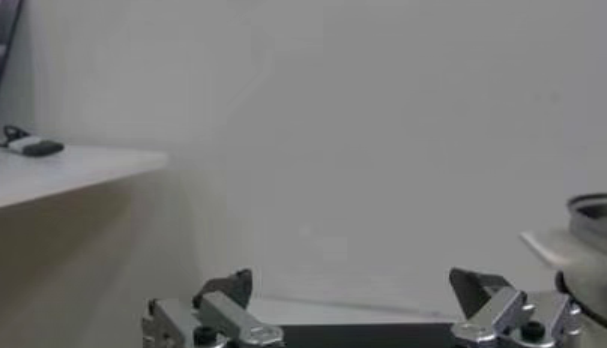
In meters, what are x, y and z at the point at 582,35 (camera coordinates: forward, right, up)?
(0.622, 0.362, 0.180)

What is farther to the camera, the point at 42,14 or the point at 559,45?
the point at 42,14

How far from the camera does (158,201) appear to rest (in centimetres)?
75.1

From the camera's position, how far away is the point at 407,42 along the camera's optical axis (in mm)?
659

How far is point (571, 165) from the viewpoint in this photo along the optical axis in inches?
25.54

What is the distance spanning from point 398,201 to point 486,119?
16.3cm

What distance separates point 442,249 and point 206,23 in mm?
462

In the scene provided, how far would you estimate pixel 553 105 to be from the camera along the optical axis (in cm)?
64.1

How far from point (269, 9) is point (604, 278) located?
523mm

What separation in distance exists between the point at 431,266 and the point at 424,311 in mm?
68

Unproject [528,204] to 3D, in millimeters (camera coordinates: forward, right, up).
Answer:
(667, 308, -42)

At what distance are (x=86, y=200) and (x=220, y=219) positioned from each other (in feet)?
0.688

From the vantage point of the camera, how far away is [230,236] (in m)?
0.743

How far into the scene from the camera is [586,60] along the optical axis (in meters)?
0.625

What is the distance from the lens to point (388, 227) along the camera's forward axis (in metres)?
0.704

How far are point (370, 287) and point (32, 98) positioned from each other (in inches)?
22.80

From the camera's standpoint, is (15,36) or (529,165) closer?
(529,165)

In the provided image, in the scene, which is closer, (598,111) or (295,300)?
(598,111)

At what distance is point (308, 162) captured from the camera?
707 mm

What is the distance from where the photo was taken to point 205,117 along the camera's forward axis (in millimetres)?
721

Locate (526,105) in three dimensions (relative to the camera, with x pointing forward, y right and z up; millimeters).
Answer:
(646, 298, 91)
